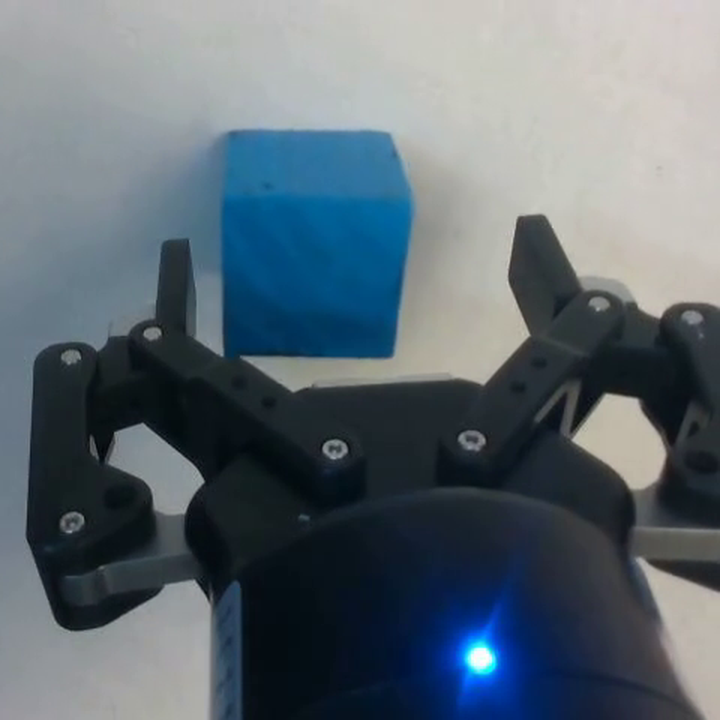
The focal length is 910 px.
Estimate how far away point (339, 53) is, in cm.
25.9
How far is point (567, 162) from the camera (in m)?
0.275
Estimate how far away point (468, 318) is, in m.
0.306
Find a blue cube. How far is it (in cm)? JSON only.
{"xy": [318, 201], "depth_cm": 23.2}
